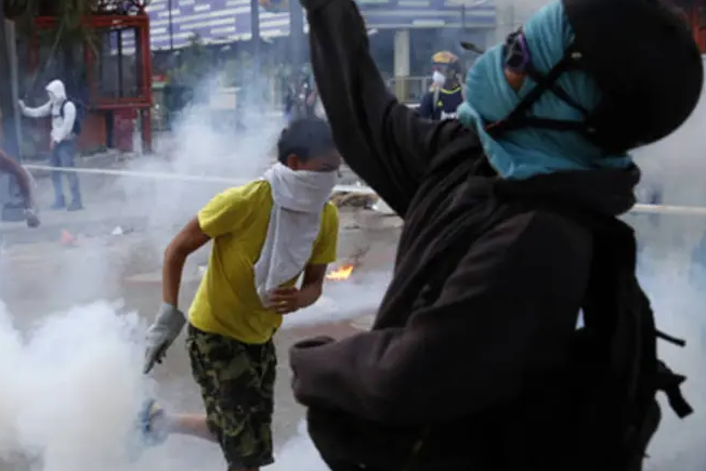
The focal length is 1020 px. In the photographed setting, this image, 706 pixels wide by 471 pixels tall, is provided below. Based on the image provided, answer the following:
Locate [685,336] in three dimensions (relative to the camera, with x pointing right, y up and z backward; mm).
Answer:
(1176, -356, -3614)

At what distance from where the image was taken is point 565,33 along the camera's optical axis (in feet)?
4.54

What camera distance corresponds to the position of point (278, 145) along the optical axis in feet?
10.5

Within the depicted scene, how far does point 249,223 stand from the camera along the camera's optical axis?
3.14 metres

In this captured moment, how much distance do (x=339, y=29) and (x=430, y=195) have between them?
1.34 ft

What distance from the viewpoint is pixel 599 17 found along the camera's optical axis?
1360mm

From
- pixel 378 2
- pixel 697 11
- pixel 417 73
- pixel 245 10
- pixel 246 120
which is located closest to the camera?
pixel 697 11

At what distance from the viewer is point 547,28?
140 cm

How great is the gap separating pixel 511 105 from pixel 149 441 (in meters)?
2.74

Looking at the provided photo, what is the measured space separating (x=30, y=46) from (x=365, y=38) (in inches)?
572

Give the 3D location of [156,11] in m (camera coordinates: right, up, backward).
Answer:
(-4.20, 4.79, -21.88)

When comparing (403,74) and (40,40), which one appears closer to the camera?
(403,74)

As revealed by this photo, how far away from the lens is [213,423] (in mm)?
3213

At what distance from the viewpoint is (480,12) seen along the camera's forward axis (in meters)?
4.34

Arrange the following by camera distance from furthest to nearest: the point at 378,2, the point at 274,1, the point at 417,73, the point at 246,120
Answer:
the point at 246,120, the point at 417,73, the point at 274,1, the point at 378,2

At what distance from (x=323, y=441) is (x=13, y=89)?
11.2 meters

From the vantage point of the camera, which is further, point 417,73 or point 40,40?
point 40,40

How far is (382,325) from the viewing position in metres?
1.48

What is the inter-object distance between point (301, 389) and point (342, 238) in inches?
288

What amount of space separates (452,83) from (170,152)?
6.80 meters

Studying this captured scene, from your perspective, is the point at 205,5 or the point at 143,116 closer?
the point at 143,116

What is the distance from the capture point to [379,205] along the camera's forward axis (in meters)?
9.96

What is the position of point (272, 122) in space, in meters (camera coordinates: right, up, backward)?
(-1.16, 1.62, -14.74)
